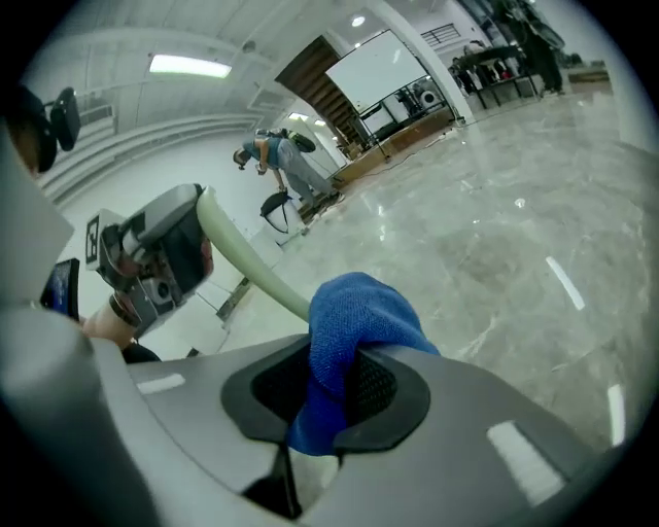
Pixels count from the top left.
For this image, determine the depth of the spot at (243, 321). 998 millimetres
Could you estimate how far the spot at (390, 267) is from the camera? 475 millimetres
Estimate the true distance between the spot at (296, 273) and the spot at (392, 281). 698 millimetres
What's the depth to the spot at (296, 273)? 996 millimetres
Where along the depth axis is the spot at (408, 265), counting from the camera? 429 millimetres
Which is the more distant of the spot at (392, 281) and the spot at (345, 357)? the spot at (392, 281)
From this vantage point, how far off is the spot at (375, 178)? 1618 millimetres
